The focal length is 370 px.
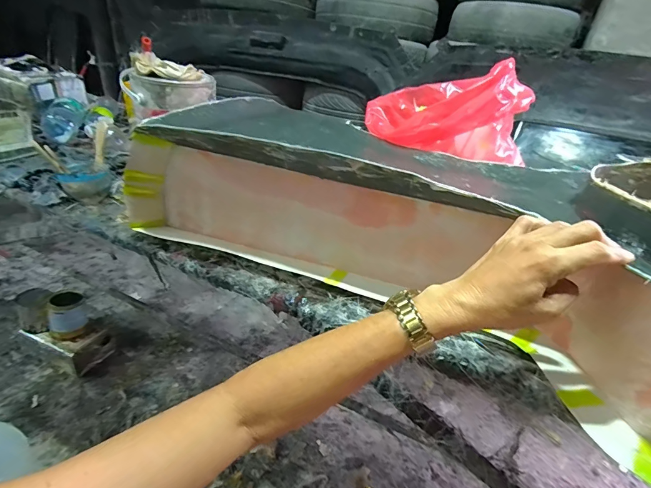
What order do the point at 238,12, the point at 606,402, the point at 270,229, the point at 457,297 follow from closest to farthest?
the point at 457,297 → the point at 606,402 → the point at 270,229 → the point at 238,12

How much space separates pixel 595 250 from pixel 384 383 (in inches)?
10.78

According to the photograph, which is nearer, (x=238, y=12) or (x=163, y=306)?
(x=163, y=306)

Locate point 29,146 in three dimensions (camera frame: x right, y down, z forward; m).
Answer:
(-0.647, -0.213, 0.798)

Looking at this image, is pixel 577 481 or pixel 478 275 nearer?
pixel 478 275

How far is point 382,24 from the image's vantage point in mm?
1659

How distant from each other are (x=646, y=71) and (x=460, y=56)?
595 millimetres

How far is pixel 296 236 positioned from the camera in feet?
1.78

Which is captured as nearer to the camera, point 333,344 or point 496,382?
point 333,344

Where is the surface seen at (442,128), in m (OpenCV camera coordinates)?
(0.176, -0.175, 0.552)

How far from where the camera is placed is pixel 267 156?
1.538 ft

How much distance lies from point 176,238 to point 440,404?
1.04 meters

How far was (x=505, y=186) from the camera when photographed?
1.648ft

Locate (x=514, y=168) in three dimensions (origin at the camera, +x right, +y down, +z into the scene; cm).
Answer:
(28.2, -11.2, 54.5)

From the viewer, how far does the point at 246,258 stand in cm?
53.3

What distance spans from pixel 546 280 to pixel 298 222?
12.75 inches

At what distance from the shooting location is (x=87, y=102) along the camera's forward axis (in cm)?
116.8

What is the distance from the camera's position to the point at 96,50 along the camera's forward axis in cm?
226.9

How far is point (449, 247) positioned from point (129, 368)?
3.784 feet

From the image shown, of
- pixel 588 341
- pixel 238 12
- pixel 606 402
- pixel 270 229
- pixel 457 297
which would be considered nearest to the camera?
pixel 457 297

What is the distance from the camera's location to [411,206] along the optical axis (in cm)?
45.5

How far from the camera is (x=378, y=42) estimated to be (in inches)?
61.32

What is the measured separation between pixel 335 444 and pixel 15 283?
4.567ft
